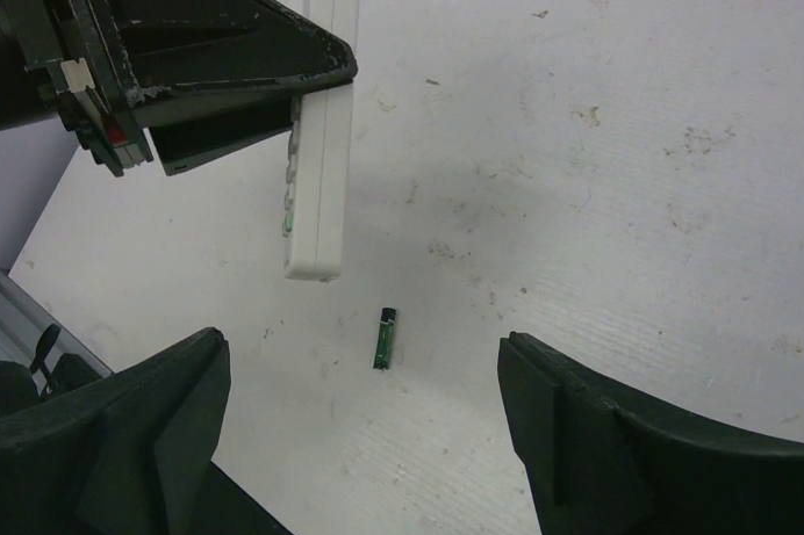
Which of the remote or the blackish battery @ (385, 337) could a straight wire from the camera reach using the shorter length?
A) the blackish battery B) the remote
B)

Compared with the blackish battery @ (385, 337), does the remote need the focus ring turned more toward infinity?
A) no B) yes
A)

